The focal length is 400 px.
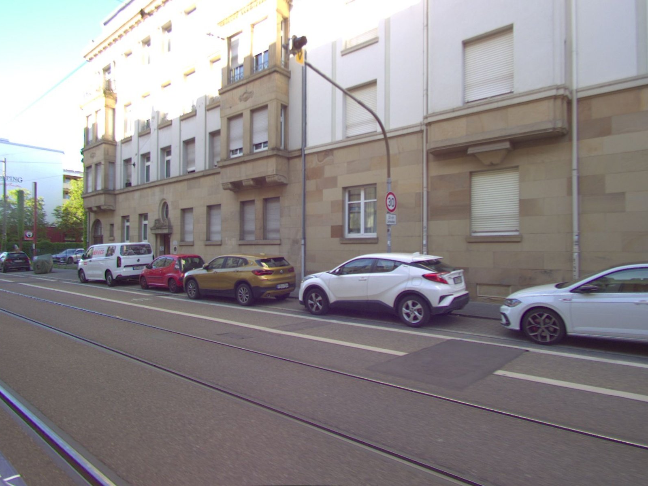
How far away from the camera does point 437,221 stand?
41.0ft

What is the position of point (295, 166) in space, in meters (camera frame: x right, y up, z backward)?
(-1.15, 2.99, -16.16)

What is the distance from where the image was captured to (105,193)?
84.7 feet

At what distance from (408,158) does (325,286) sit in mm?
5454

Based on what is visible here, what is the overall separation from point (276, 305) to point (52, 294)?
8.90 m

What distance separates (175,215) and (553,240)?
17819 millimetres

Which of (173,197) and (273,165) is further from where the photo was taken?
(173,197)

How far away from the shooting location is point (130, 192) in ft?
81.5

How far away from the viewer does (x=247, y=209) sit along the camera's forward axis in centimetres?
1833

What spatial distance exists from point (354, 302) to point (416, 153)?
569 centimetres

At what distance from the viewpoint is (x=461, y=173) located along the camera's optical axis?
12059mm

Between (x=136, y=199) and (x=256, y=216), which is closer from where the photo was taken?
(x=256, y=216)

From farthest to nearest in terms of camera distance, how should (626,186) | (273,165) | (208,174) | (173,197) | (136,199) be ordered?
(136,199) → (173,197) → (208,174) → (273,165) → (626,186)

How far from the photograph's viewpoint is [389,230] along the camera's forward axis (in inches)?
459

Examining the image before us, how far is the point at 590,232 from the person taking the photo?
10.2 m

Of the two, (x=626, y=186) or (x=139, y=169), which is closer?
(x=626, y=186)

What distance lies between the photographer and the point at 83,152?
91.5 feet

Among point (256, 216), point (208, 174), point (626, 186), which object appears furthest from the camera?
point (208, 174)

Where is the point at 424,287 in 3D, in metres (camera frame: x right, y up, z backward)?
(2.09, -0.90, -8.62)

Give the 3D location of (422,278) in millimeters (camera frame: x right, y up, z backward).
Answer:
(2088, -730, -8746)

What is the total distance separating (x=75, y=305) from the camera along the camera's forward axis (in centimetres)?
1135

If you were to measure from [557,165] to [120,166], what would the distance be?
24918mm

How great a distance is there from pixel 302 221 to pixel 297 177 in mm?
1770
